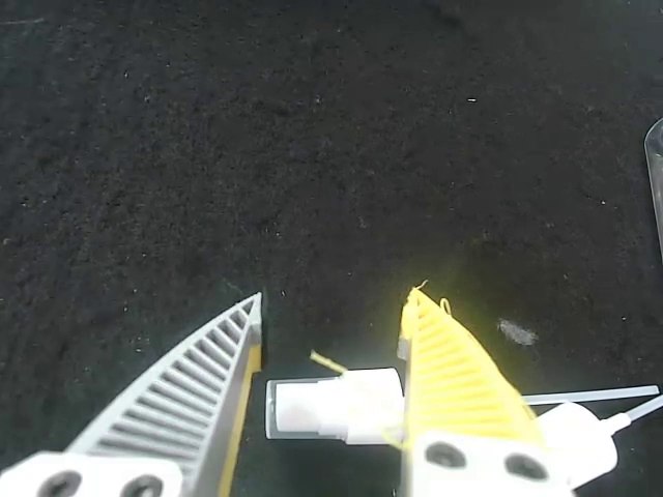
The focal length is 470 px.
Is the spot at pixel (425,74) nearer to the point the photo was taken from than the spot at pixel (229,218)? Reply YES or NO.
NO

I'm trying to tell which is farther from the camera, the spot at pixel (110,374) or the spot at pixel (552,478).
the spot at pixel (110,374)

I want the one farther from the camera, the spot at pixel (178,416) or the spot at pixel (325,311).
the spot at pixel (325,311)

